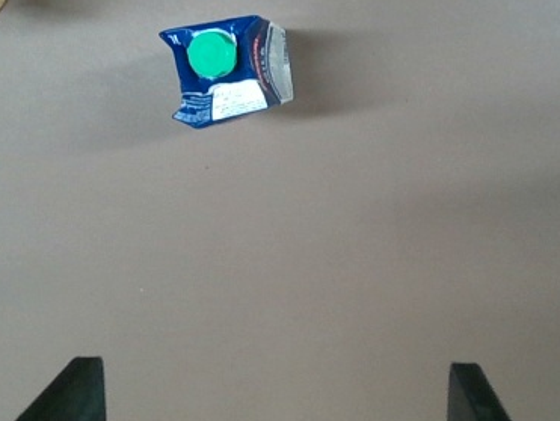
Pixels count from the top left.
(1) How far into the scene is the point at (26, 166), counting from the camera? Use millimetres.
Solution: 630 millimetres
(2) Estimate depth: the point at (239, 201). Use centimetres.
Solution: 62.0 centimetres
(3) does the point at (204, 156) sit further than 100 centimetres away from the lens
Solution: No
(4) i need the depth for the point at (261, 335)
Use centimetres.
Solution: 65.5 centimetres
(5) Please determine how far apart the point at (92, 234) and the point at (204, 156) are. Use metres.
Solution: 0.151 metres
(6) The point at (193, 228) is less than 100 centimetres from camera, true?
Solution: Yes
